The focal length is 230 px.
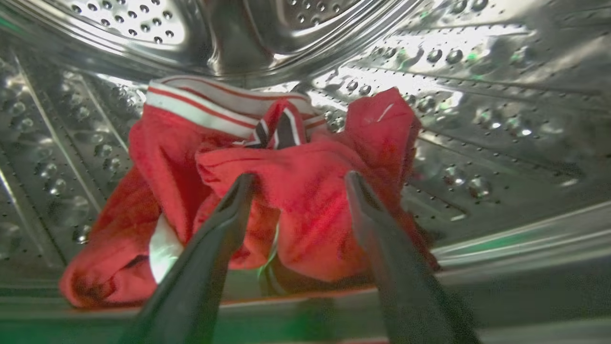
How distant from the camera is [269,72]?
324 millimetres

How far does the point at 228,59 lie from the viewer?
313mm

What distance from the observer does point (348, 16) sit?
27.6 cm

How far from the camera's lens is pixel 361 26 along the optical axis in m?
0.281

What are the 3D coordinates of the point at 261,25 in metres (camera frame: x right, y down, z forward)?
(-0.051, -0.170, 0.282)

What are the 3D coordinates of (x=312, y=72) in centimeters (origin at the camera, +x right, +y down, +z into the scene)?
(1.2, -12.4, 31.4)

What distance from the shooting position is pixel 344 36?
0.955ft

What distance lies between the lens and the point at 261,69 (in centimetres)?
32.5

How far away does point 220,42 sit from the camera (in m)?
0.294

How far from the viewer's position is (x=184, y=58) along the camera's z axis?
0.988ft

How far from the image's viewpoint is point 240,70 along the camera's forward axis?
12.76 inches
